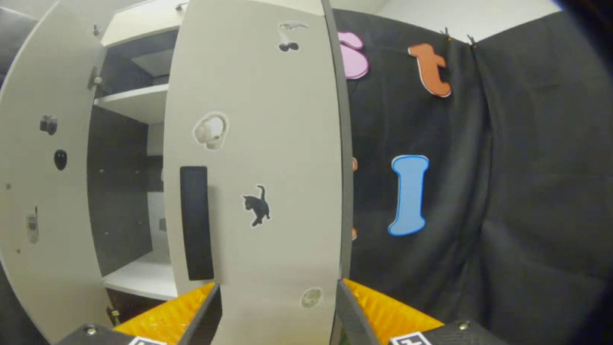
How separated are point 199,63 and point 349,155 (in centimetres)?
27.1

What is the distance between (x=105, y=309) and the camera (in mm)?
298

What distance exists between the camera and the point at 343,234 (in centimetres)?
37.4

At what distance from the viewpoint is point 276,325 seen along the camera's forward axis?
331 millimetres

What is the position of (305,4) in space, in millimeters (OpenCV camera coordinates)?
(13, -406, 395)

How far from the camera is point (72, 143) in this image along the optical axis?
281 millimetres

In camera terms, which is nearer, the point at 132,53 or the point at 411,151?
the point at 132,53

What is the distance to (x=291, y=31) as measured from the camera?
0.34 m

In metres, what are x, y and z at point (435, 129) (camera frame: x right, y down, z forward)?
(0.500, -0.192, 0.823)

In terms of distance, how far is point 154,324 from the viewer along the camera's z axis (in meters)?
0.07

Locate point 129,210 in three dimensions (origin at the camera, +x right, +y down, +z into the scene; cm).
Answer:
(-46.8, 11.0, 50.6)

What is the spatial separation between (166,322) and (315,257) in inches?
11.74

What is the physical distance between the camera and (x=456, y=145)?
0.84 meters

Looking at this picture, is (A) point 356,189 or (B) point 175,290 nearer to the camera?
(B) point 175,290

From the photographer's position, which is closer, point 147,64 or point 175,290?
point 175,290

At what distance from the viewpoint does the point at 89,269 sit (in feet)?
0.96

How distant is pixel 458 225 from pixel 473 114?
53.7 centimetres

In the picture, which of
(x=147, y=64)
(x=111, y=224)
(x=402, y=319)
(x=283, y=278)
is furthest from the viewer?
(x=147, y=64)

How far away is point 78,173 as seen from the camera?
30.1 cm

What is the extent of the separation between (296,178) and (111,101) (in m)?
0.44

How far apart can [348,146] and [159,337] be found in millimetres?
364

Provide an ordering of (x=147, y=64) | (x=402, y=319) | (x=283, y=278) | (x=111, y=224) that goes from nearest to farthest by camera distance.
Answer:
(x=402, y=319)
(x=283, y=278)
(x=111, y=224)
(x=147, y=64)

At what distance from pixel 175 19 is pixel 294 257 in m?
0.59
